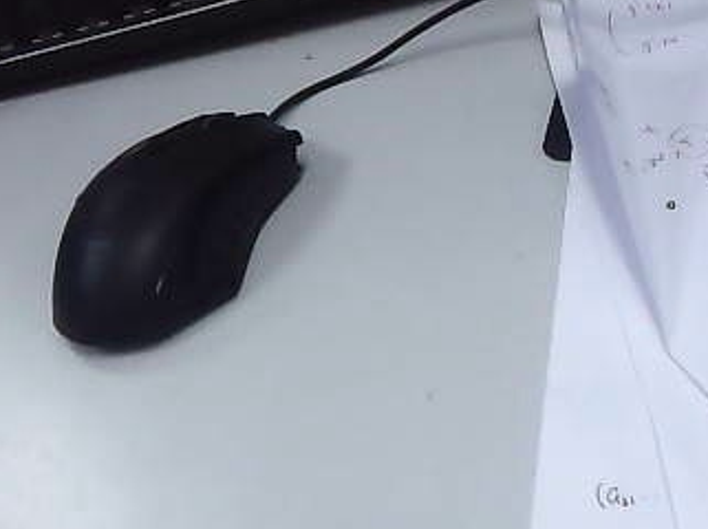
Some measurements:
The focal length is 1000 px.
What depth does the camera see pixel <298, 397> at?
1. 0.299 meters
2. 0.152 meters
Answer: 1
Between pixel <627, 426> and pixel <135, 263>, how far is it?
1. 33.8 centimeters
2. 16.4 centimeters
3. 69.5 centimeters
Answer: 2
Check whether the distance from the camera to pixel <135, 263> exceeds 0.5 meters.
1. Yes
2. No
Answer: 2
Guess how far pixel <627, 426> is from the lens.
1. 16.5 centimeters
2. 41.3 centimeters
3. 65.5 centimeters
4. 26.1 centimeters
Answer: 4
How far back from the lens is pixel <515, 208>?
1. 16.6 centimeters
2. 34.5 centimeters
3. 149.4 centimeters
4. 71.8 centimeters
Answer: 2
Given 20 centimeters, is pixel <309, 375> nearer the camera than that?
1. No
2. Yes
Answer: 1
